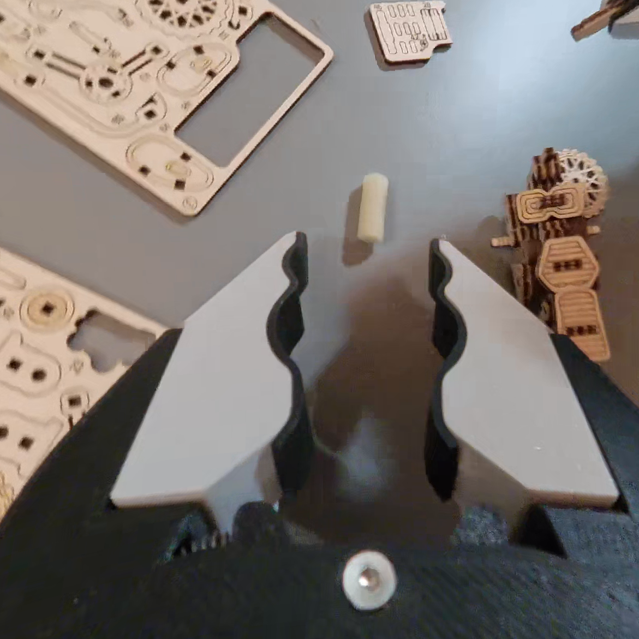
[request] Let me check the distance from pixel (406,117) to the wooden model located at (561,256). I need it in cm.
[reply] 8.7
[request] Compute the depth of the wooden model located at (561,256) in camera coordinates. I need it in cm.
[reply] 13.7
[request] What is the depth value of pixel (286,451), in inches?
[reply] 2.9
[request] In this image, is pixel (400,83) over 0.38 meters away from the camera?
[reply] no
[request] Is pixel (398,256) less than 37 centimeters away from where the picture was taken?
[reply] yes
